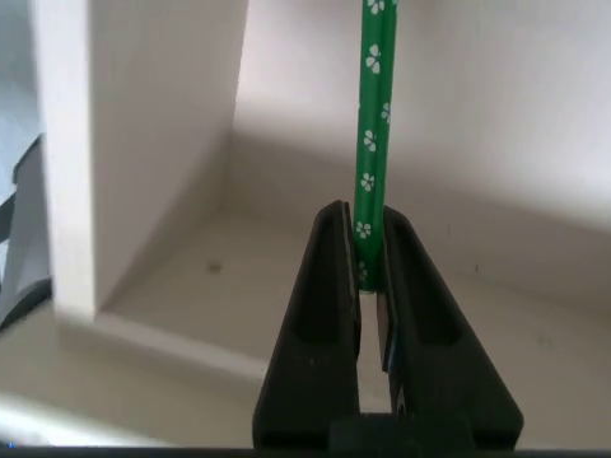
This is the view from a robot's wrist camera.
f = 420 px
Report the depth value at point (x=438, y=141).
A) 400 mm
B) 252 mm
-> B)
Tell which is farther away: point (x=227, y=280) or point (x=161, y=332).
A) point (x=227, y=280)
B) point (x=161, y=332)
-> A)
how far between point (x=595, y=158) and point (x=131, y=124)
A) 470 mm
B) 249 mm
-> B)
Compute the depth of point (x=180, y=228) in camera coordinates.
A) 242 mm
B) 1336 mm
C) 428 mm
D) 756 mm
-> A)
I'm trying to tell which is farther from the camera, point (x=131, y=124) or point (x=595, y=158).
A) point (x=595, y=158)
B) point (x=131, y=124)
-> A)
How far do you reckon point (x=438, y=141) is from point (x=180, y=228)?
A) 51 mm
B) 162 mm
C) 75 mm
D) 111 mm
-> B)
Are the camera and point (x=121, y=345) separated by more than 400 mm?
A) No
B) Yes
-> A)
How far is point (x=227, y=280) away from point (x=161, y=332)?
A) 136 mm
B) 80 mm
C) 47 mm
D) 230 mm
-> C)
